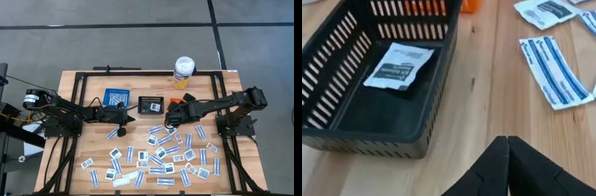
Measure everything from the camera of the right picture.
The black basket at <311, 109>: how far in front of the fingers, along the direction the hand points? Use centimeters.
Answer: ~9.0 cm
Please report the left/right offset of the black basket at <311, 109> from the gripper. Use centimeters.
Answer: Left: 14.3 cm
